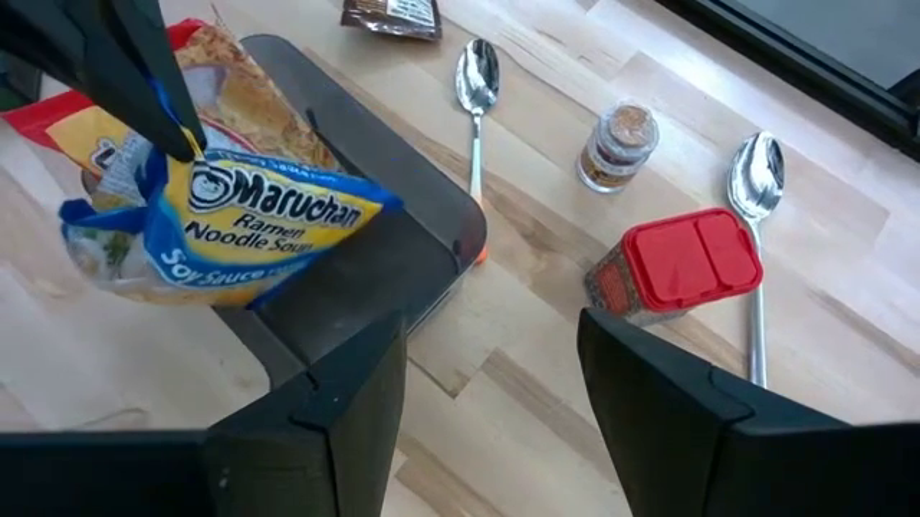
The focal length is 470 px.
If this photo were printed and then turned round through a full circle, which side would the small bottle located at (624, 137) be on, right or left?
right
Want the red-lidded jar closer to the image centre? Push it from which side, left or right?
right
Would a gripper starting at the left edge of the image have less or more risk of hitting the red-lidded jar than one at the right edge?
less
